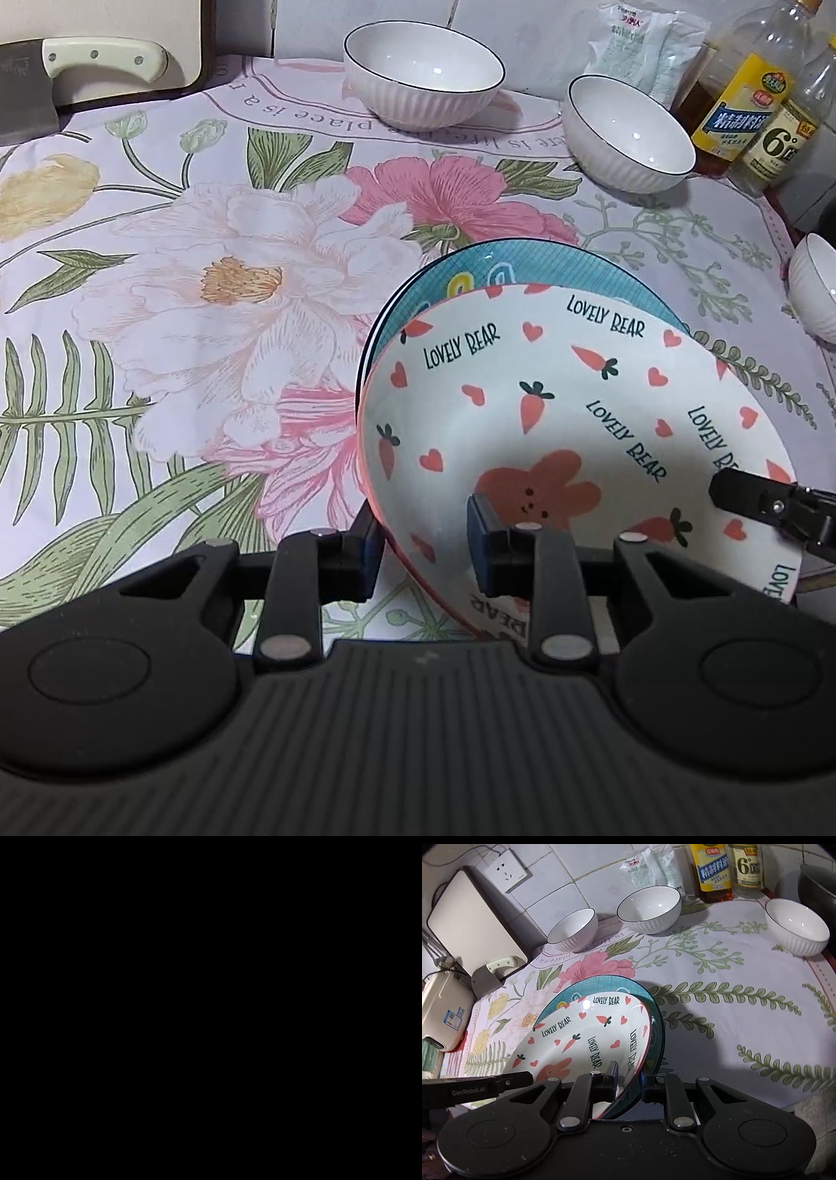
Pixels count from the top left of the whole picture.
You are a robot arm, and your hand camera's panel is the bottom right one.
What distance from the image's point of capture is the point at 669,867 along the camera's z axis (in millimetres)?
288

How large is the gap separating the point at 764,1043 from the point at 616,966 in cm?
26.1

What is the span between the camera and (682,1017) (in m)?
0.237

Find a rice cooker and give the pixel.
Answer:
(443, 1012)

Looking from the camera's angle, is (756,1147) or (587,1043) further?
(587,1043)

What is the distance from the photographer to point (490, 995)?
495 millimetres

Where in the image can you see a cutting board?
(471, 921)

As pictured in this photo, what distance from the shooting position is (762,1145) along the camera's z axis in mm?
38

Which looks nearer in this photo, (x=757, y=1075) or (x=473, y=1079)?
(x=473, y=1079)

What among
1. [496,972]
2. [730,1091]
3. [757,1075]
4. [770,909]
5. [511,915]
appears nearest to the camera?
[730,1091]

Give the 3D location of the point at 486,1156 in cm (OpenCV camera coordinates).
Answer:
(-3.8, 3.6, 3.2)

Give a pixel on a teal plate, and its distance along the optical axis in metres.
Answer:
(608,984), 0.235 metres

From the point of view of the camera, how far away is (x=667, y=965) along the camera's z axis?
28.5 centimetres

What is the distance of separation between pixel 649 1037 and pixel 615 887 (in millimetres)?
392

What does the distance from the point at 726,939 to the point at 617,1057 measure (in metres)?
0.258

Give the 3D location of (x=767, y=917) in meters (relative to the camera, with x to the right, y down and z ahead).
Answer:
(0.211, -0.158, 0.197)

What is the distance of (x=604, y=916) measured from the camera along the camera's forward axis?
1.410 ft

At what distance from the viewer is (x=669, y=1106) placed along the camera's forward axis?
66mm

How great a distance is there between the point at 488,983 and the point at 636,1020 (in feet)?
1.807

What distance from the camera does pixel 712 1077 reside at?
0.189m
